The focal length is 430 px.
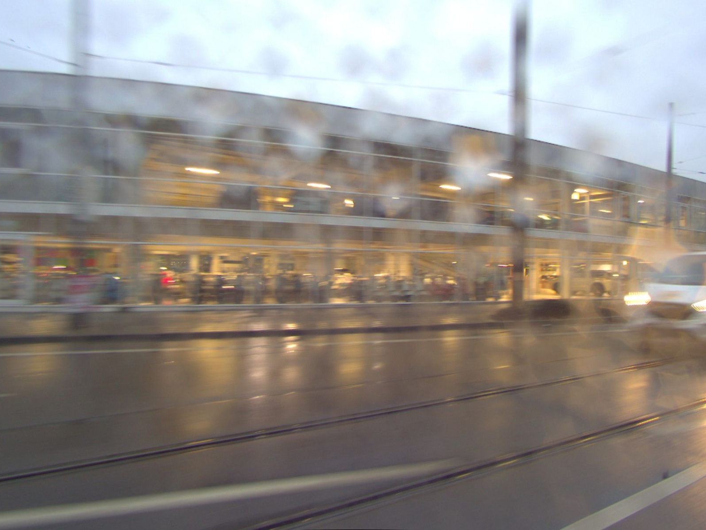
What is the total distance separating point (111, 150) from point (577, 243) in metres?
22.4

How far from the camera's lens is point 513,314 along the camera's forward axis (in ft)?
43.0

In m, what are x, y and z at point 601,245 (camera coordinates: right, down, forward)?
(13.65, -1.04, 23.72)

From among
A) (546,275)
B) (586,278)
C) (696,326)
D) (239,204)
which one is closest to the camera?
(696,326)

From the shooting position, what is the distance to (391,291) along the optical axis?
1793 centimetres

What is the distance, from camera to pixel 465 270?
19407 mm

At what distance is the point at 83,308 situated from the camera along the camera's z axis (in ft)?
35.1

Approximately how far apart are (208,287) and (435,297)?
28.3ft

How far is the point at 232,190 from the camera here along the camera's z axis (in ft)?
48.8

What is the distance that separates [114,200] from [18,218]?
3.85 meters

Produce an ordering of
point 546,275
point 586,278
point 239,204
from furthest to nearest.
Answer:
point 586,278, point 239,204, point 546,275

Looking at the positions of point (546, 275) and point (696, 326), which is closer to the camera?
point (696, 326)

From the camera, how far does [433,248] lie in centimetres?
1746

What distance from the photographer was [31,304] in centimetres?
1349

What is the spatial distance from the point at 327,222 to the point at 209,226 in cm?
425

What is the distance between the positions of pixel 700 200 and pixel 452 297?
21.6 meters

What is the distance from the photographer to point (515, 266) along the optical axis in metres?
13.6

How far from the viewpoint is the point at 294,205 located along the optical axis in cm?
1683

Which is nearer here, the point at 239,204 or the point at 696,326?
the point at 696,326

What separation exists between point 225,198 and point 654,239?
2366cm

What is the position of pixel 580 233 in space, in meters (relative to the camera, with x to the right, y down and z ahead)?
(11.18, -1.49, 21.24)

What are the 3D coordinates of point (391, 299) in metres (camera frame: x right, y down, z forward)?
(1.45, 1.25, 16.57)

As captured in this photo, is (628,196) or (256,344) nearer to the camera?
(256,344)
